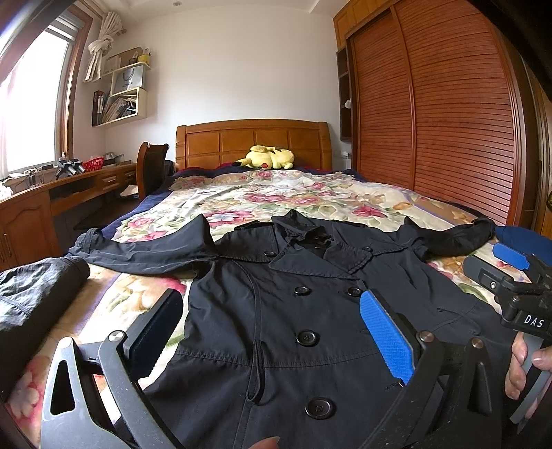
Does the photo show a big black coat?
Yes.
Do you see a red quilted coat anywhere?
No.
I want to know how far point (169, 381) is from the camera.
15 cm.
camera to point (328, 177) distance pls
158 cm.
